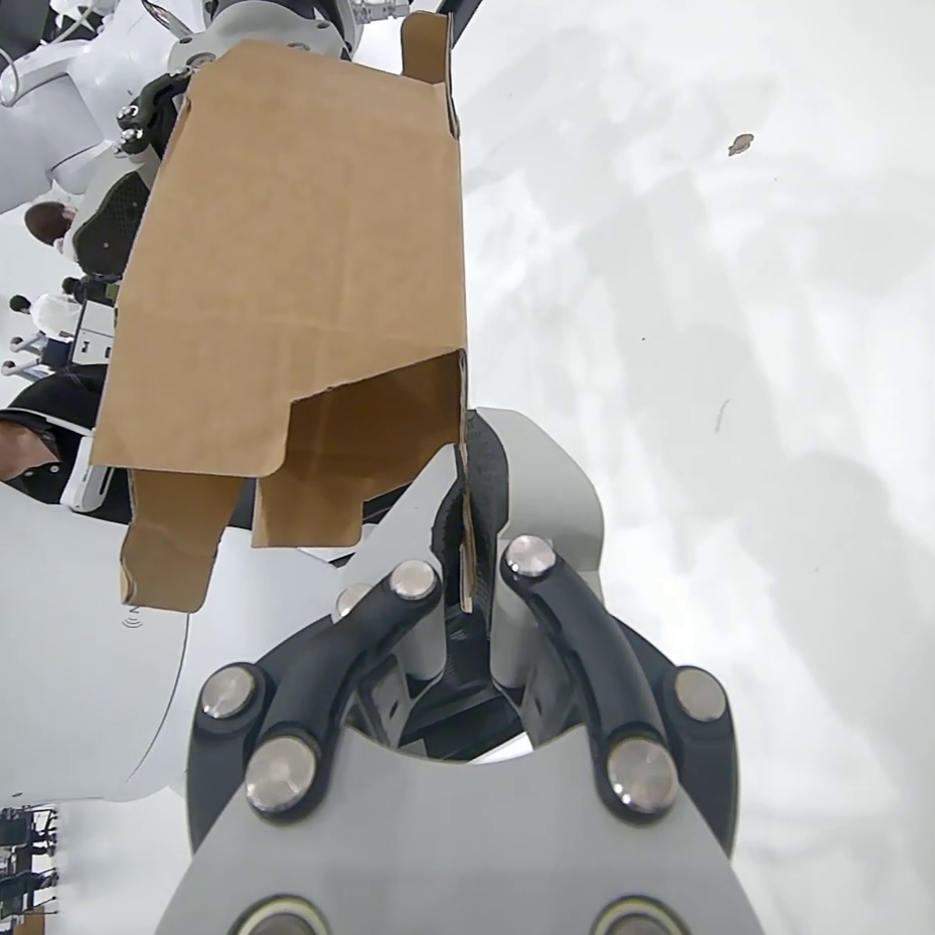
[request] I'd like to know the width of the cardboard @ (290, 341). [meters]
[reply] About 0.077 m
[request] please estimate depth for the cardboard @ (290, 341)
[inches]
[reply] About 4.4 in
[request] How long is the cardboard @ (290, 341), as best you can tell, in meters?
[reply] About 0.159 m
